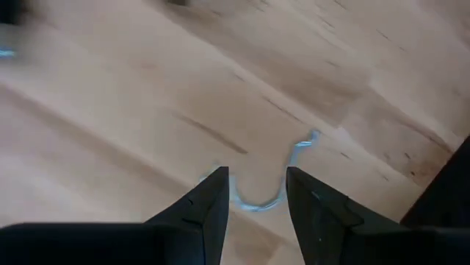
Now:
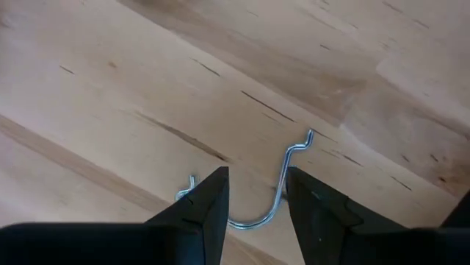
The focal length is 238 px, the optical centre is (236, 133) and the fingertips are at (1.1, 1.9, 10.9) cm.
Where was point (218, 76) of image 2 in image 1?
[243, 81]
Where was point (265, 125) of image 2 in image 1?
[278, 125]
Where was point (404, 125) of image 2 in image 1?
[387, 129]
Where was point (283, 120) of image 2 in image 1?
[293, 121]
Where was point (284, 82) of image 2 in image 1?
[296, 90]
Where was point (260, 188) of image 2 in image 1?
[270, 177]
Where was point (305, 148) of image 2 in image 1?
[310, 145]
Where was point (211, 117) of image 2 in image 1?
[235, 116]
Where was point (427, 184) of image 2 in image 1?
[401, 176]
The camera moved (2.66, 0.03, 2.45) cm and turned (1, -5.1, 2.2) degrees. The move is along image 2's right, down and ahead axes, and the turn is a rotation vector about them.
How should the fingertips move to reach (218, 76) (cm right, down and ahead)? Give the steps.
In image 1: (243, 81)
Lens distortion: small
Corrected for the turn = (243, 81) rotated by (-1, 5.1, -2.2) degrees = (262, 84)
Parallax in x = 262 − 218 = 44 px
Pixels from centre = 262 − 236 = 26 px
Depth = (focal length × move right − pixels from centre × move ahead) / parallax = (238 × 2.66 − 26 × 2.45) / 44 = (633.08 − 63.7) / 44 = 569.38 / 44 = 12.9 cm
Right of the camera = (x − centre x) × depth / focal length = (218 − 236) × 12.9 / 238 = -1.0 cm
Down from the camera = (y − centre y) × depth / focal length = (76 − 133) × 12.9 / 238 = -3.1 cm
Offset = (right, down, depth) − fingertips = (-1.0, -3.1, 12.9) − (1.1, 1.9, 10.9) = (-2.1, -5.0, 2.0) cm
Between the fingers? no
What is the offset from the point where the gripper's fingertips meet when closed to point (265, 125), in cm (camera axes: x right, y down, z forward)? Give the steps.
In image 1: (278, 125)
Lens distortion: small
Corrected for the turn = (278, 125) rotated by (-1, 5.1, -2.2) degrees = (300, 127)
Parallax in x = 300 − 265 = 35 px
Pixels from centre = 300 − 236 = 64 px
Depth = (focal length × move right − pixels from centre × move ahead) / parallax = (238 × 2.66 − 64 × 2.45) / 35 = (633.08 − 156.8) / 35 = 476.28 / 35 = 13.6 cm
Right of the camera = (x − centre x) × depth / focal length = (265 − 236) × 13.6 / 238 = 1.7 cm
Down from the camera = (y − centre y) × depth / focal length = (125 − 133) × 13.6 / 238 = -0.5 cm
Offset = (right, down, depth) − fingertips = (1.7, -0.5, 13.6) − (1.1, 1.9, 10.9) = (0.6, -2.4, 2.7) cm
Between the fingers? no
